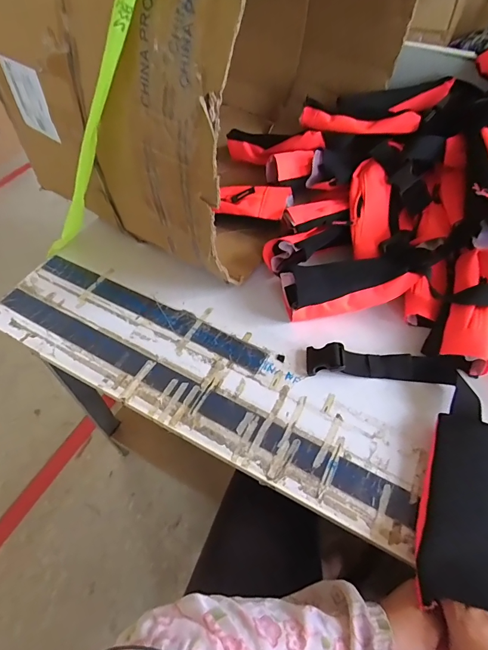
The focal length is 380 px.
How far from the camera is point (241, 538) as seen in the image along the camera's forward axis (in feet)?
1.759

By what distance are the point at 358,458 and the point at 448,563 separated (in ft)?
0.457

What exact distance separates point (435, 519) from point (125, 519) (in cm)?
93.4

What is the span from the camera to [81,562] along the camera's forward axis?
3.406ft

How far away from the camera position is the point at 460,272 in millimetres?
597

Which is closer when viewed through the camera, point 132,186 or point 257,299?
point 132,186

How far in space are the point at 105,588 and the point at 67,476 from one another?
1.112ft

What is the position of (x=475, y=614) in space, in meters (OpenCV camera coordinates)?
(0.214, 0.269, 0.352)

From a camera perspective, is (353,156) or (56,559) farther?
(56,559)

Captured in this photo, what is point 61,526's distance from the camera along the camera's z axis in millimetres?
1085

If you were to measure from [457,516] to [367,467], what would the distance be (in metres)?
0.109

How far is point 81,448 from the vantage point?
123.4 cm

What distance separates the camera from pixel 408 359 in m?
0.560

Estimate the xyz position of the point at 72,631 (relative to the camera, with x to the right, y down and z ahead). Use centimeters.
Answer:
(-43.4, 77.6, 95.9)

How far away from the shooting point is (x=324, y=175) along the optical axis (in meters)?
0.694

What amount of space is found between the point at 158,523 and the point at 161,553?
0.251 feet

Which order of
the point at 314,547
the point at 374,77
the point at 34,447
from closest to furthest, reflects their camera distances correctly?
the point at 314,547, the point at 374,77, the point at 34,447

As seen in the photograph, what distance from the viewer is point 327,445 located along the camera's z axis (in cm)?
50.1

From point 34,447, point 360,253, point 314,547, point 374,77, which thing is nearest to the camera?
point 314,547

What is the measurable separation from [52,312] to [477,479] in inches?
25.91

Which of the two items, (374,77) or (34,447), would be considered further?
(34,447)

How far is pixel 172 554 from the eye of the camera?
1.074 metres

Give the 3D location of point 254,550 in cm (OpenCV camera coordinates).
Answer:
(1.5, 31.5, 52.9)
